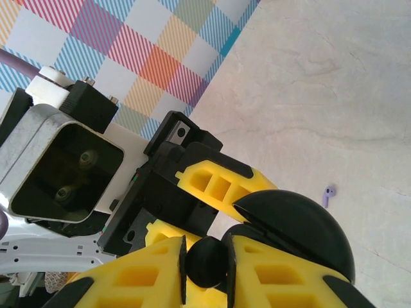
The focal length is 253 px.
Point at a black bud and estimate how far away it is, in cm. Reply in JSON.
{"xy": [207, 259], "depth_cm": 8.1}
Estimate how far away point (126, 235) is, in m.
0.134
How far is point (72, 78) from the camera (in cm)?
58.5
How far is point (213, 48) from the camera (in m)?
0.718
